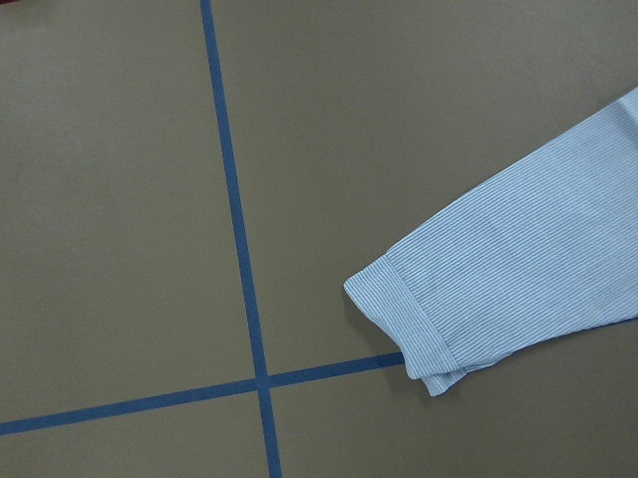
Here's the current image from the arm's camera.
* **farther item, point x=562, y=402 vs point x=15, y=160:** Point x=15, y=160
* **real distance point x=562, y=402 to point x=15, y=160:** 516 mm
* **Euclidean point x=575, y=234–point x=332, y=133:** 222 mm
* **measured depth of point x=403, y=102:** 413 mm
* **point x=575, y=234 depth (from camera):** 384 mm
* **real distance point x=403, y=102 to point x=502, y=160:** 101 mm
